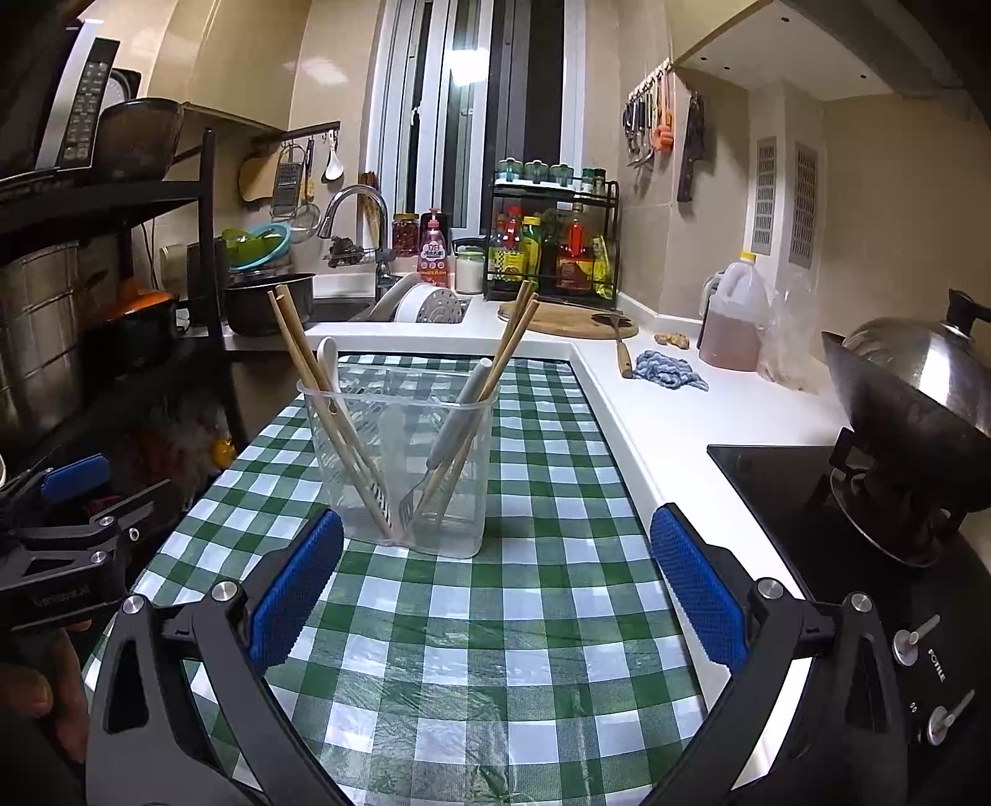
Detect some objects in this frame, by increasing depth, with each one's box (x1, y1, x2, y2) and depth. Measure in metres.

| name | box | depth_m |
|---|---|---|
| wooden chopstick | [276, 284, 386, 491] | 0.245 |
| wooden chopstick | [413, 299, 539, 521] | 0.256 |
| clear plastic container | [299, 363, 496, 558] | 0.261 |
| metal fork | [398, 358, 492, 531] | 0.267 |
| wooden chopstick | [268, 290, 396, 540] | 0.282 |
| white spoon | [317, 337, 340, 394] | 0.285 |
| blue cloth | [634, 350, 709, 391] | 0.569 |
| plastic jug | [699, 252, 769, 371] | 0.631 |
| black cooking pot | [224, 273, 315, 337] | 0.650 |
| round wooden cutting board | [498, 302, 639, 340] | 0.822 |
| white spoon | [323, 131, 344, 182] | 1.050 |
| chrome faucet | [317, 184, 398, 301] | 1.071 |
| black spice rack | [483, 181, 621, 308] | 1.074 |

